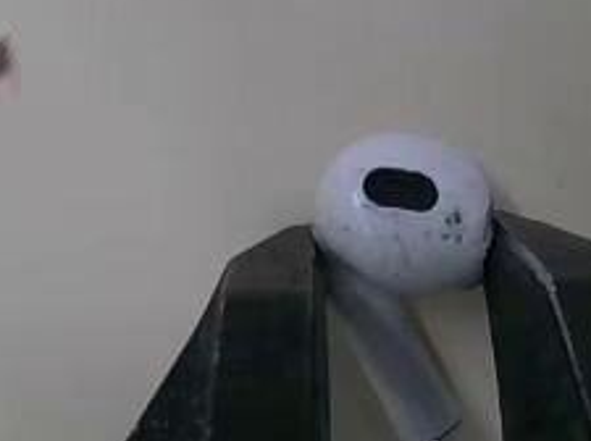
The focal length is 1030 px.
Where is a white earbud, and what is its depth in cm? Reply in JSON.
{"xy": [400, 200], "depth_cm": 9.6}
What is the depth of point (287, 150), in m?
0.11
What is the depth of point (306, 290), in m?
0.08
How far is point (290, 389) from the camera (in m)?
0.07
